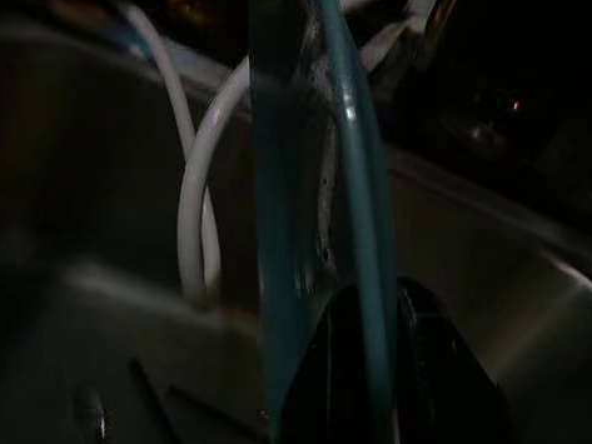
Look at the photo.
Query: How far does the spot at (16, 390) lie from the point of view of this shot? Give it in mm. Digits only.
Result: 336
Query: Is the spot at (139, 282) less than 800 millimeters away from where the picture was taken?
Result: Yes
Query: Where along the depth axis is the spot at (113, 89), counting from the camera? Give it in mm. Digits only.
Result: 342
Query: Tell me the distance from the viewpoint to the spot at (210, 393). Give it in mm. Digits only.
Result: 397
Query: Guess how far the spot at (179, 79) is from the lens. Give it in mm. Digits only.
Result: 348
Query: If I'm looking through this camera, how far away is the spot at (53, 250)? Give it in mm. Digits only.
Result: 396
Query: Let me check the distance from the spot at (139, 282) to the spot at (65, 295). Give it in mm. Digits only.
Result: 54
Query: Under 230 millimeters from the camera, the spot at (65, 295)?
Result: No
